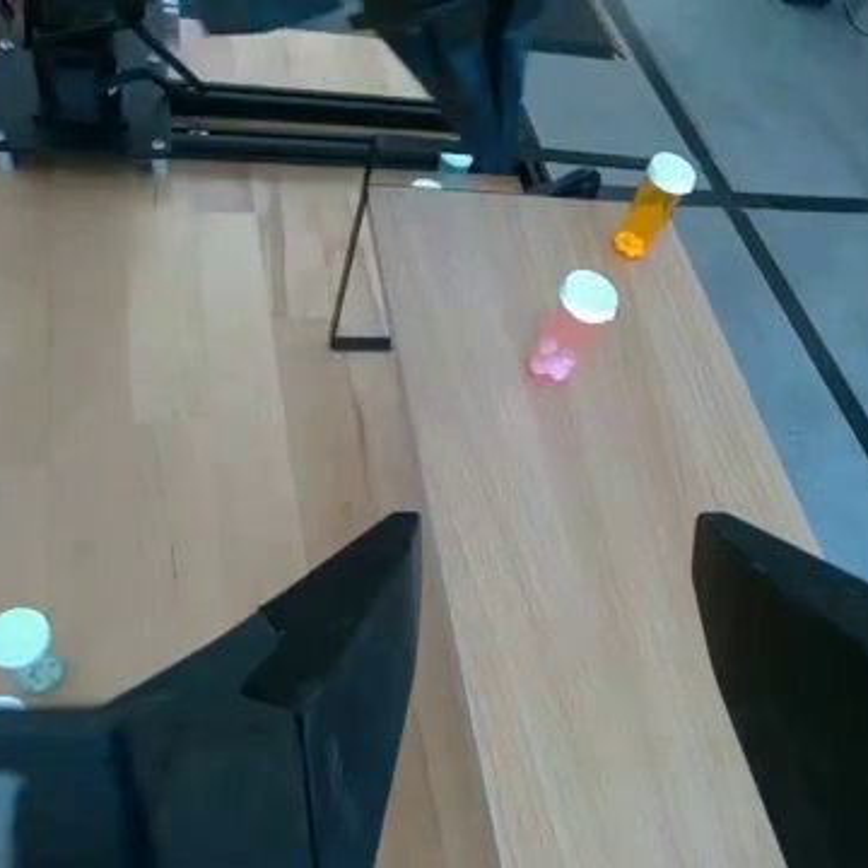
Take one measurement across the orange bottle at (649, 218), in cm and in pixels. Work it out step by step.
Real span ≈ 6.5 cm
Edges: (630, 256), (680, 157)
Span in pixels = √((680 - 630)² + (256 - 157)²) = 111 px
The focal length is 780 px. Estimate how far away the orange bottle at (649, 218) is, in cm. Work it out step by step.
Depth = focal length · real span / span in pixels = 780 · 6.5 / 111 = 45.7 cm
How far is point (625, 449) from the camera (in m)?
0.390
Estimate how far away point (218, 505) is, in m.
0.472
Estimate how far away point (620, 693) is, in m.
0.318
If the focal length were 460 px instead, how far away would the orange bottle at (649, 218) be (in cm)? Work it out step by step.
Depth = focal length · real span / span in pixels = 460 · 6.5 / 111 = 26.9 cm
